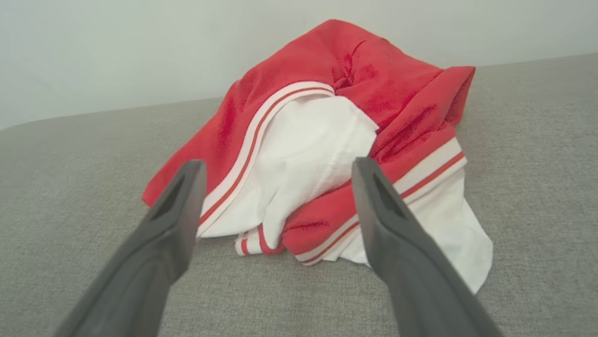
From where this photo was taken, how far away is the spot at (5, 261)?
28.3cm
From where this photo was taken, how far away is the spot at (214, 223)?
23.9cm
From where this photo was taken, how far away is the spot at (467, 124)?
29.7cm
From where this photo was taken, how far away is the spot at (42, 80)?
70.7cm
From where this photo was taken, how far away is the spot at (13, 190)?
37.2cm
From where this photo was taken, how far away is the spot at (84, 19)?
61.3cm
